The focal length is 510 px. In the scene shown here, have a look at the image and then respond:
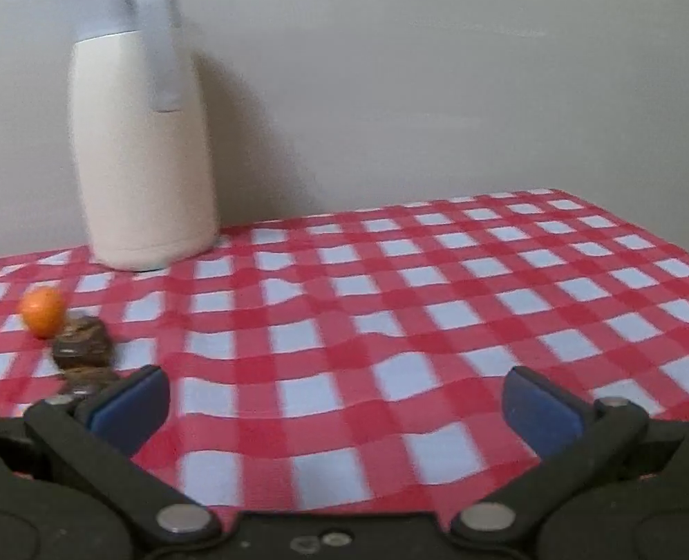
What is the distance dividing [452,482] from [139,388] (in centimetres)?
15.0

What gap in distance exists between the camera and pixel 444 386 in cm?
27.2

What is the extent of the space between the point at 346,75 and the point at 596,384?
42.1cm

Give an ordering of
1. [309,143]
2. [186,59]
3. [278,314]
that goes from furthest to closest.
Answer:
1. [309,143]
2. [186,59]
3. [278,314]

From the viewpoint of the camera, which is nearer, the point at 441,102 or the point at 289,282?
the point at 289,282

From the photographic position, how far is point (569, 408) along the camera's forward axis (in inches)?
3.90

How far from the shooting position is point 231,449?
231 millimetres

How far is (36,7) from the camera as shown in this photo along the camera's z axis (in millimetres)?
427

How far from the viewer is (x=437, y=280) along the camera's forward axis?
0.40 metres

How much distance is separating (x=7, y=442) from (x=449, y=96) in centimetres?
58.7

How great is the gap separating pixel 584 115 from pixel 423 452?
57.6 centimetres

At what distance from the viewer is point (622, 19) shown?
1.902 ft

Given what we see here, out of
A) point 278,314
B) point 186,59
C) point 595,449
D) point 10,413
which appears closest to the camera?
point 595,449

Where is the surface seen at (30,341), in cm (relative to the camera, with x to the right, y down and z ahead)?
(-23.1, 4.9, 32.8)

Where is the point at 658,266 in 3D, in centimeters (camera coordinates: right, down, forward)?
(27.4, -0.8, 39.1)

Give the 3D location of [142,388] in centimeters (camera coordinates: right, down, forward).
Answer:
(-4.8, 2.6, 11.5)

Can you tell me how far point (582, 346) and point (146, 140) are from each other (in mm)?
361

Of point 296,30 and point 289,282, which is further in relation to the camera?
point 296,30

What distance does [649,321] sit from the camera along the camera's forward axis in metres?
0.31

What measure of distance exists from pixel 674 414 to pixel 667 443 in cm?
19.7

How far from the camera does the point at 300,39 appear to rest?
51.2 centimetres

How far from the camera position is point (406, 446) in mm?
235
